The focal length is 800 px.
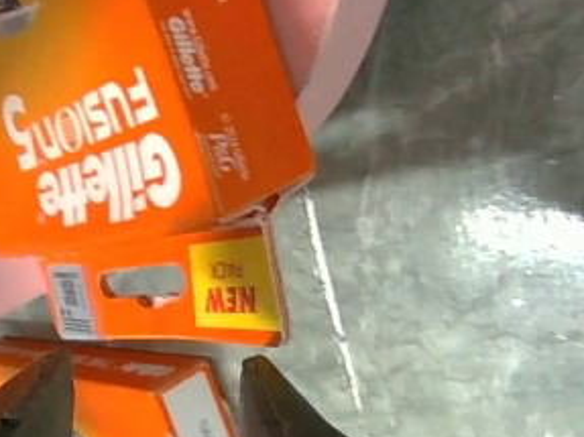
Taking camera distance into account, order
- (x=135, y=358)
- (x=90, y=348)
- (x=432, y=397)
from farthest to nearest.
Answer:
1. (x=90, y=348)
2. (x=135, y=358)
3. (x=432, y=397)

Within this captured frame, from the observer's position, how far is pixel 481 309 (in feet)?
0.579

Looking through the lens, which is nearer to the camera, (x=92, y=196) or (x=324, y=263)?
(x=92, y=196)

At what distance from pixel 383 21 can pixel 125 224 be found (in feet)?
0.215

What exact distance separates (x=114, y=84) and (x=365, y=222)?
71 millimetres

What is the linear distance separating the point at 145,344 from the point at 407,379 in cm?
11.3

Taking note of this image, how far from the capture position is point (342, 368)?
0.214 meters

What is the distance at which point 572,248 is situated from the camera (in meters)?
0.157

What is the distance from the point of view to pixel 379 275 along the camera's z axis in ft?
0.632

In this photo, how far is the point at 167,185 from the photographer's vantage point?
0.468 ft

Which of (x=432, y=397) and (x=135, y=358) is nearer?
(x=432, y=397)

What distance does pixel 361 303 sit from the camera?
0.200 m

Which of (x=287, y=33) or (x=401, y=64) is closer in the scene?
(x=287, y=33)

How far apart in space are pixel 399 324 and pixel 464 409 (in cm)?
2.4

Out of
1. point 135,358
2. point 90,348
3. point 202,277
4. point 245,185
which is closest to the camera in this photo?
point 245,185

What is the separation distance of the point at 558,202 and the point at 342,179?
5.0cm

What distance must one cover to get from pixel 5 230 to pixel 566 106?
0.133 m

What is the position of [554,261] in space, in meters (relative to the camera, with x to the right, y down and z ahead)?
(0.049, 0.009, 0.161)

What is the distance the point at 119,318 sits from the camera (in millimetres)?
188

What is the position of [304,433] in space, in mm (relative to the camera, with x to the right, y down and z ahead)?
(1, 28, 103)

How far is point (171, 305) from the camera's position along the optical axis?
170mm

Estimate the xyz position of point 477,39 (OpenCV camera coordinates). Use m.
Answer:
(0.033, -0.032, 0.155)

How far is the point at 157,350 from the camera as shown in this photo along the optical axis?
274mm
